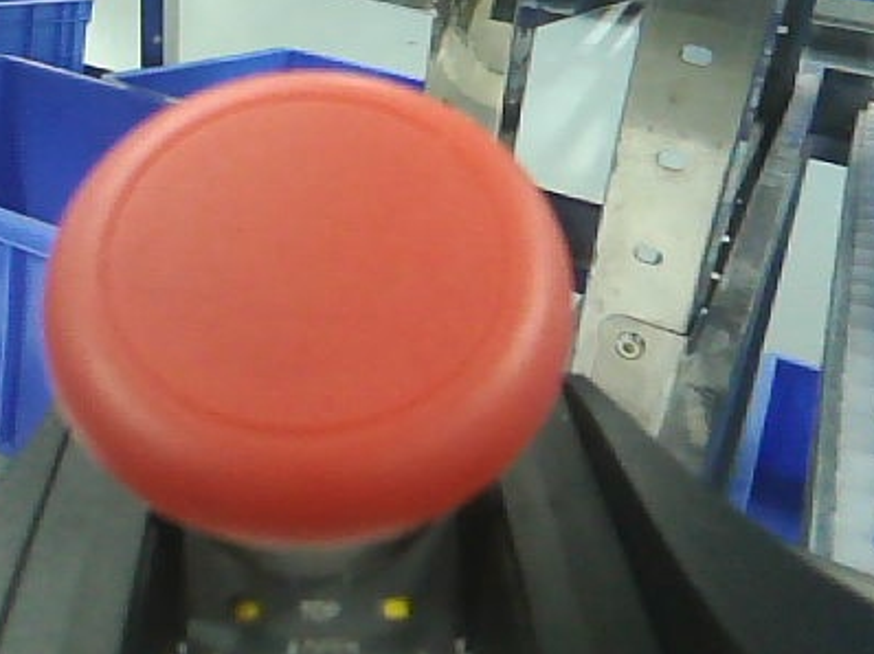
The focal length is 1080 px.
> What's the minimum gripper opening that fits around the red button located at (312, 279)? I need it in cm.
Around 3.7 cm.
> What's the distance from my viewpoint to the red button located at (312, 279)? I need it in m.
Around 0.075 m.
